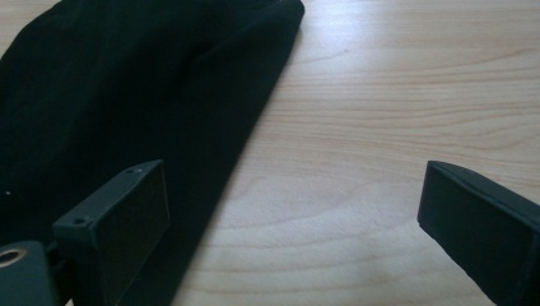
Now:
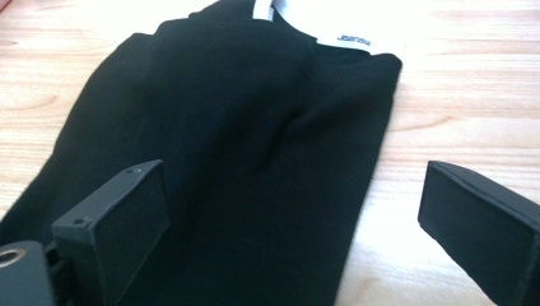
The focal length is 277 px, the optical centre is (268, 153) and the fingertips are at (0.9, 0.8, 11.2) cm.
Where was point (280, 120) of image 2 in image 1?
[187, 53]
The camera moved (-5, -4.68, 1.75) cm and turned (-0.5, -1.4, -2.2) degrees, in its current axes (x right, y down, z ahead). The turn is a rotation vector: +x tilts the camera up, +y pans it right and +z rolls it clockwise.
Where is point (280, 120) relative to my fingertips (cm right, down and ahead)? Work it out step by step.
Same point in image 1: (187, 53)
Lens distortion: small
Corrected for the turn = (187, 53) rotated by (0.5, 1.4, 2.2) degrees = (198, 48)
Shift in x = 198 - 280 = -82 px
Pixels from centre = 198 - 268 = -70 px
Depth = (focal length · move right - pixels from centre · move ahead) / shift = (277 · (-5) - (-70) · 1.75) / (-82) = (-1385 - (-122.5)) / (-82) = -1262.5 / (-82) = 15.4 cm
Right of the camera = (x - centre x) · depth / focal length = (280 - 268) · 15.4 / 277 = 0.7 cm
Down from the camera = (y - centre y) · depth / focal length = (120 - 153) · 15.4 / 277 = -1.8 cm
Offset = (right, down, depth) - fingertips = (0.7, -1.8, 15.4) - (0.9, 0.8, 11.2) = (-0.2, -2.6, 4.2) cm
Is that point where the fingertips would close? no
